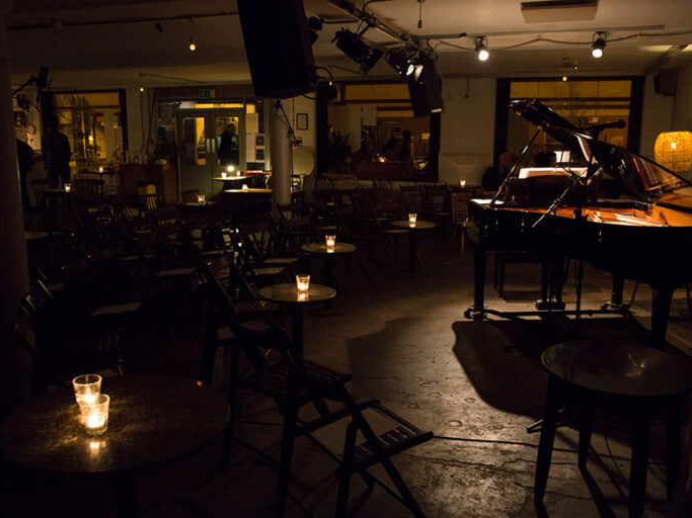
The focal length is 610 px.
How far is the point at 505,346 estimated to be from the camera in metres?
4.55

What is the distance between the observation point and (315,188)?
12093 mm

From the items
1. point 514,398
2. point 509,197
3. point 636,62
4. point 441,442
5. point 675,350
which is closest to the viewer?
point 441,442

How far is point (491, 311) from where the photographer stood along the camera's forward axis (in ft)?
16.6

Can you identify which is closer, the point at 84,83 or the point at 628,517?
the point at 628,517

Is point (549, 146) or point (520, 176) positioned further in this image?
point (549, 146)

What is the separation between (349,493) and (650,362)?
4.46ft

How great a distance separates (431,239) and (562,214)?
5309mm

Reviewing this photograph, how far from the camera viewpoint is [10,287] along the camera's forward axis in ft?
11.2

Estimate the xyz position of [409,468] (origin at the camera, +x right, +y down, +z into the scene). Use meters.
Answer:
(0.29, 0.97, 2.82)

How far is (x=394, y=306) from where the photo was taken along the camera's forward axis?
5.73 meters

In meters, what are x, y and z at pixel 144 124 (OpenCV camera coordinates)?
(-4.62, -3.08, 14.11)

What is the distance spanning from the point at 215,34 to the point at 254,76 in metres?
5.49

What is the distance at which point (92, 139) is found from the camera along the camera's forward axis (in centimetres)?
1541

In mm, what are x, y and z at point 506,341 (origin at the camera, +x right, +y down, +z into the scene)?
(1224, 631, 4671)

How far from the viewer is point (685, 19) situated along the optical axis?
22.5 feet

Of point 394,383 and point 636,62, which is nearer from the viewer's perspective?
point 394,383

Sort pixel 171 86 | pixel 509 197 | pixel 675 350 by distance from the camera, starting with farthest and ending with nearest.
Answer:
pixel 171 86 → pixel 509 197 → pixel 675 350

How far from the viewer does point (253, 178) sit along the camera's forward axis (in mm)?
11347

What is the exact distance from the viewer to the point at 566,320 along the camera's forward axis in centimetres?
521

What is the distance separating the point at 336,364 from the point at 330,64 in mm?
7946

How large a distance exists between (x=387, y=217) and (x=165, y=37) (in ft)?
14.0

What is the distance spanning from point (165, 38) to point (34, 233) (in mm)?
4801
